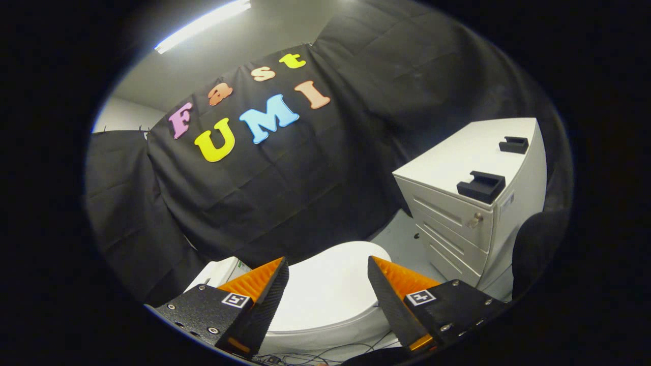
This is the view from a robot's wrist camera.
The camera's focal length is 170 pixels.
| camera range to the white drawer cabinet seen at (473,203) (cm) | 19 |
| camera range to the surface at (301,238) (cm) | 114 |
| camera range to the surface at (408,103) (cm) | 77 |
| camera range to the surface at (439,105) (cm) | 62 |
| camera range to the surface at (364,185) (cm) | 123 |
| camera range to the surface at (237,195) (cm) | 104 |
